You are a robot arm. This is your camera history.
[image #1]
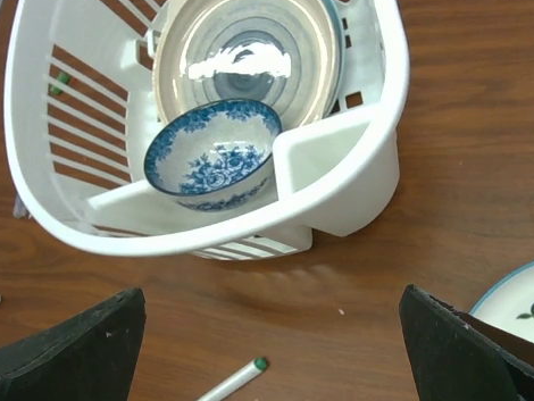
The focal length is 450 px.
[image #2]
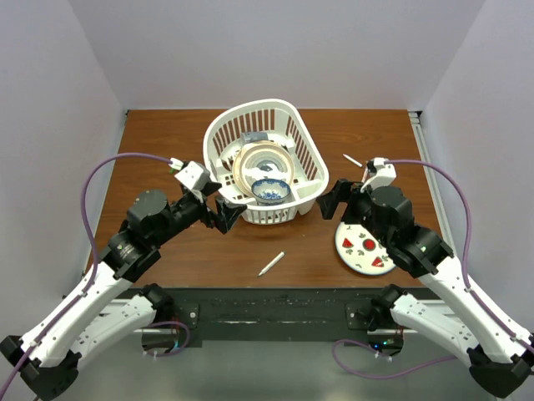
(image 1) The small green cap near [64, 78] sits 0.407 meters from the gripper's fingertips.
